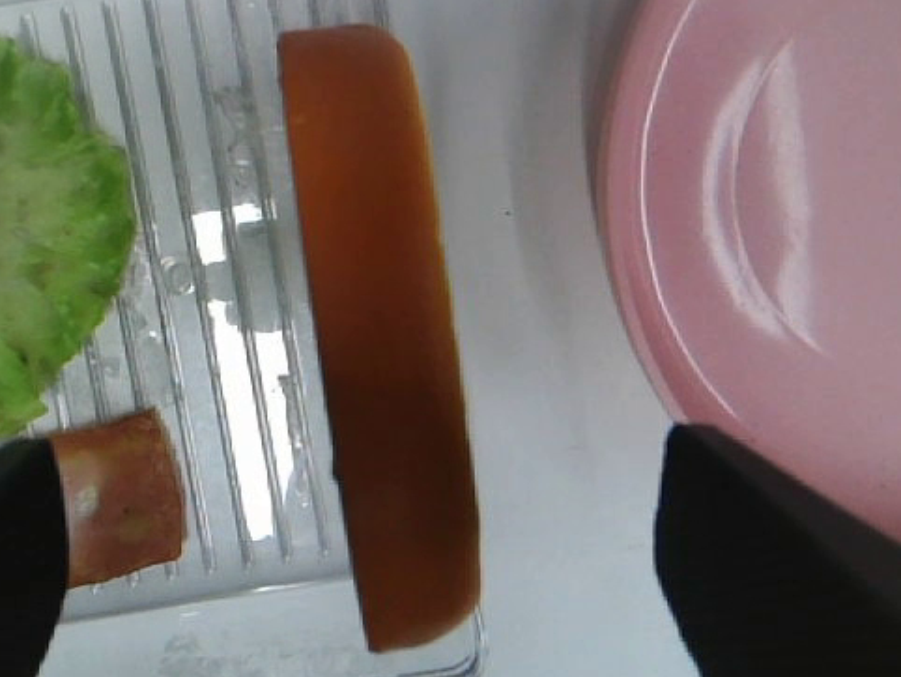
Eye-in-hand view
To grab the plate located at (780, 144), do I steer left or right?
right
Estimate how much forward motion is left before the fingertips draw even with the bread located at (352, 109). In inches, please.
about 0.7in
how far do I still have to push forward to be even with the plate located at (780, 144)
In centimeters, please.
about 14.1cm
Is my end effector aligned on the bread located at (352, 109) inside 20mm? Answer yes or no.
no
